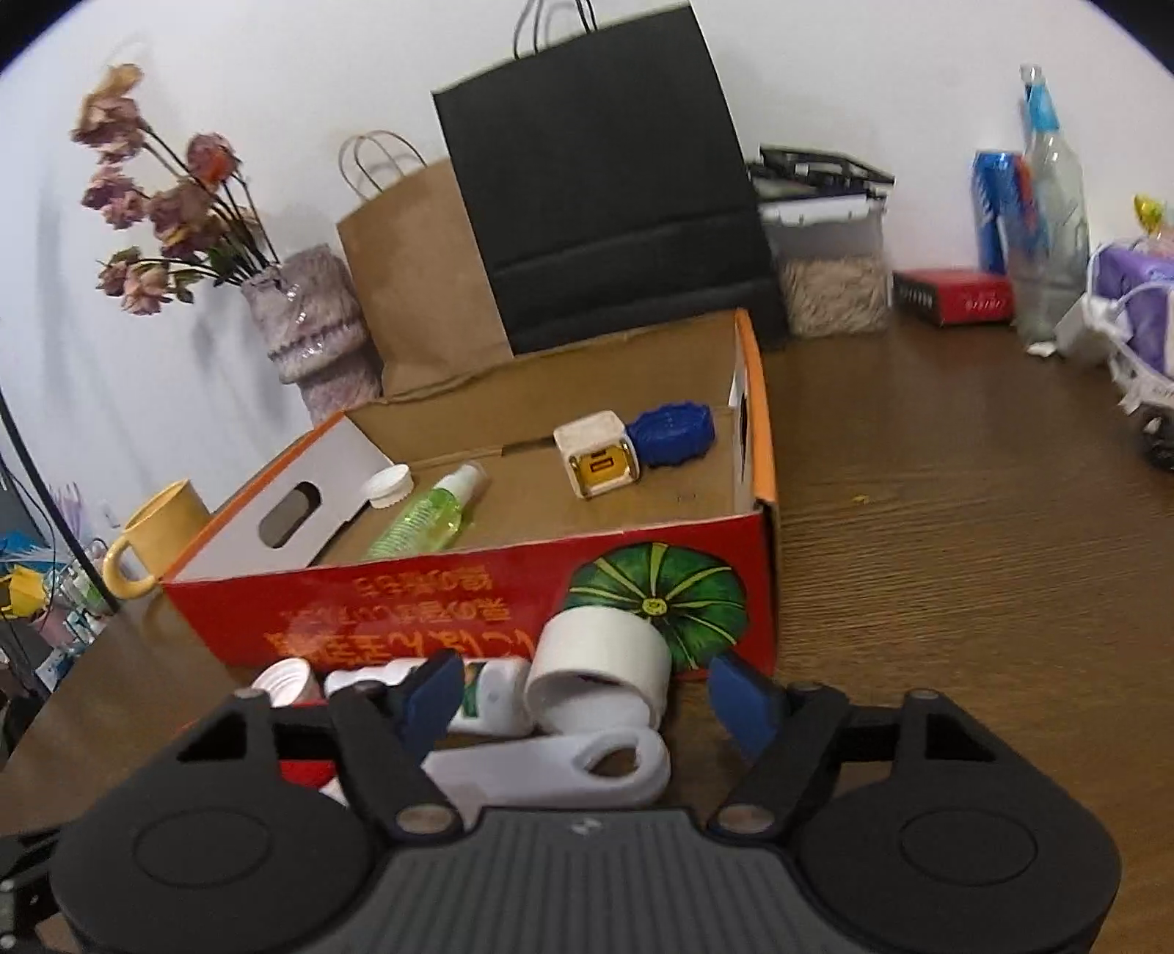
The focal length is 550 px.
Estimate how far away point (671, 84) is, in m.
0.329
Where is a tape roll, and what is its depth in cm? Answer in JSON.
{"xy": [601, 671], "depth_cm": 15.5}
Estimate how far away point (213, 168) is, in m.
0.338
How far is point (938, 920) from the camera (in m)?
0.034
